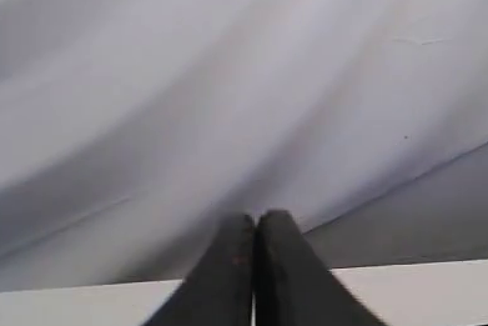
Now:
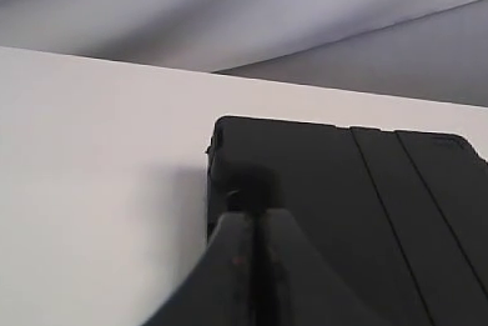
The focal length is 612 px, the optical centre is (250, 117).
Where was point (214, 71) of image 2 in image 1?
hidden
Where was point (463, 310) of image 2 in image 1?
out of view
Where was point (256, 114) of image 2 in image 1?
hidden
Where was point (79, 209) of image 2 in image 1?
out of view
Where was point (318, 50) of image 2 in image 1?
[365, 206]
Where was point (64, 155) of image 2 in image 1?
out of view
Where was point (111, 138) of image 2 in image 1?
out of view
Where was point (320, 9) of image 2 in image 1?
[357, 170]
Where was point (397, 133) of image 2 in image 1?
out of view
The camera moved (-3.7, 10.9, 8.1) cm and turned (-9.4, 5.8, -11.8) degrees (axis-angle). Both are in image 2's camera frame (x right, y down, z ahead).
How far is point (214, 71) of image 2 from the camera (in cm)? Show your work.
Match in image 1: hidden, so can't triangulate
Depth ≈ 97.8 cm
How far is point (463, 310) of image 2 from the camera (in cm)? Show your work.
Match in image 1: out of view, so can't triangulate
Depth ≈ 33.2 cm
